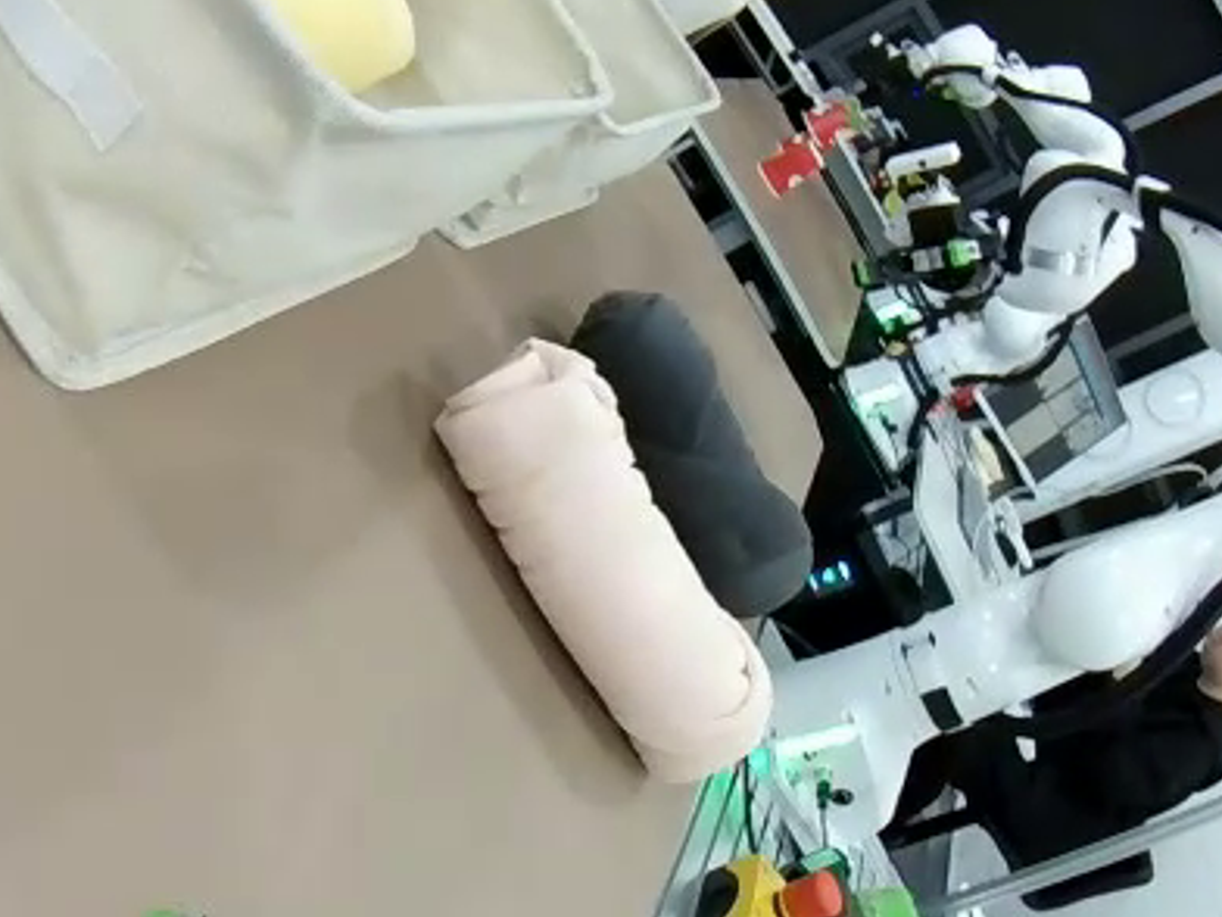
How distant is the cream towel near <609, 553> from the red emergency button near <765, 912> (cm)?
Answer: 42.7
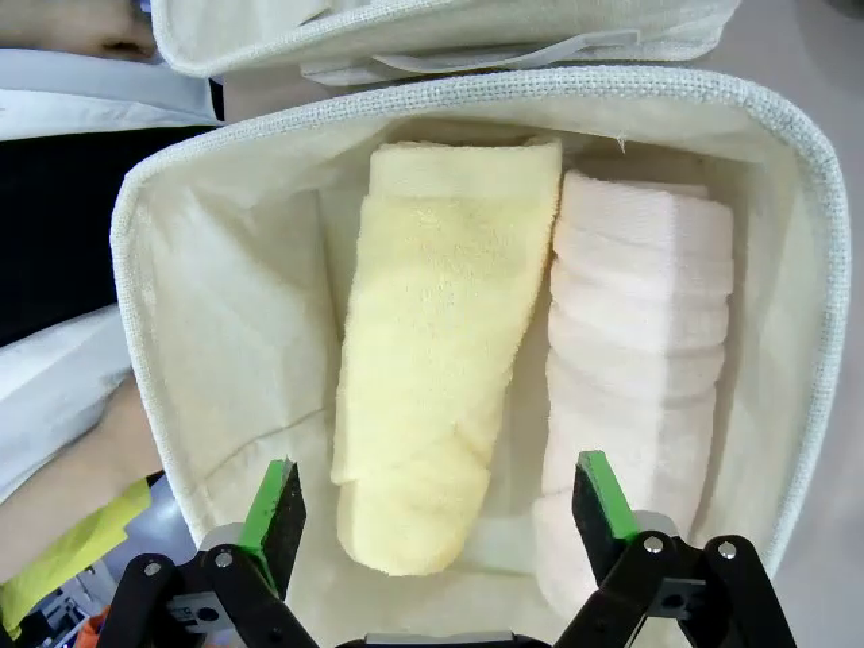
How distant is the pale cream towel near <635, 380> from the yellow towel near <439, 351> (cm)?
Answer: 7.9
